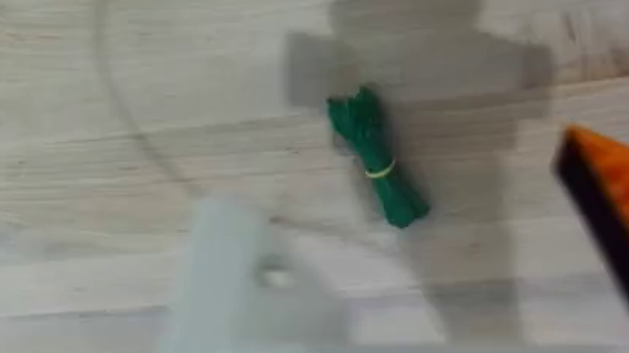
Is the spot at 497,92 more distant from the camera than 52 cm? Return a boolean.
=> False
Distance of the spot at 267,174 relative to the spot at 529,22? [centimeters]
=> 19.8 cm.
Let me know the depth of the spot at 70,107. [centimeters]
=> 38.6 cm.
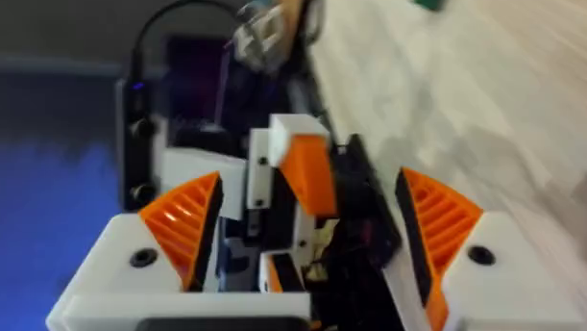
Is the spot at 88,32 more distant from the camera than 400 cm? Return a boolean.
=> False
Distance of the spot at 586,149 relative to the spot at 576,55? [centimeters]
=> 6.4 cm.
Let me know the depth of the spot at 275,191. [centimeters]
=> 31.3 cm.
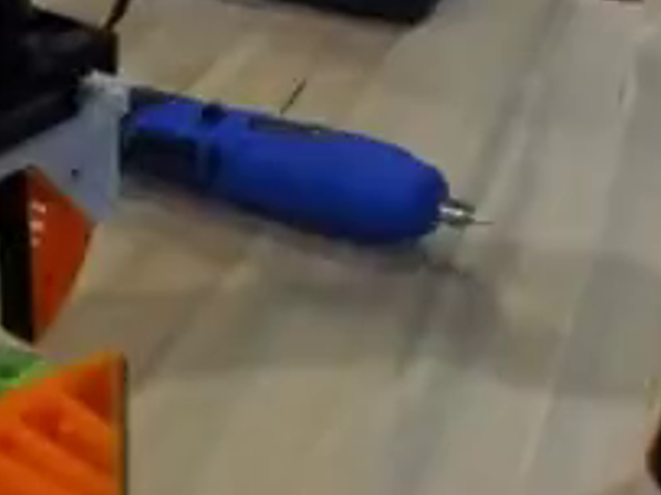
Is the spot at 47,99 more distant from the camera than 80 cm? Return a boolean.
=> False
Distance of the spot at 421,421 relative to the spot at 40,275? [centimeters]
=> 15.7 cm.
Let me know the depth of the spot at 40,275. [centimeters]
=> 40.1 cm.
